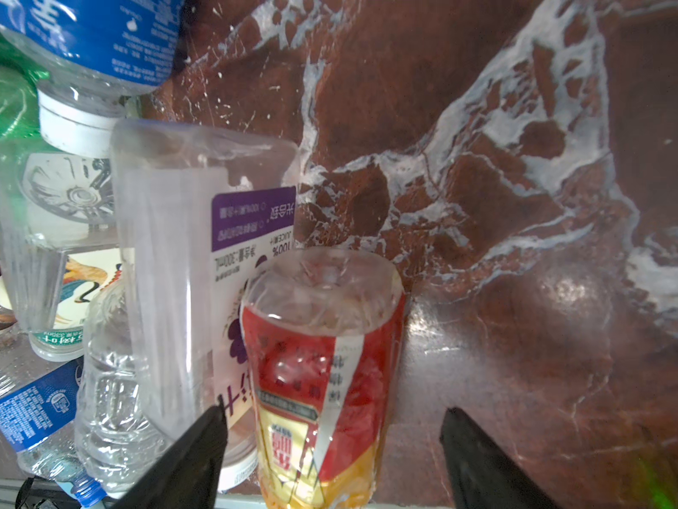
Q: distance from the red-and-yellow bottle at pixel (322, 352) to pixel (23, 138)?
A: 17 cm B: 37 cm
A: A
Q: How far is the red-and-yellow bottle at pixel (322, 352) from where the picture was taken?
A: 5 cm B: 9 cm
A: B
Q: Report the point-to-point distance between pixel (412, 80) and pixel (642, 381).
A: 14 cm B: 23 cm
A: A
Q: Would you say pixel (554, 293) sits under 23 cm away from the camera?
A: Yes B: No
A: A
Q: Which one is more in the foreground, pixel (187, 401) or pixel (109, 247)?
A: pixel (109, 247) B: pixel (187, 401)
A: B
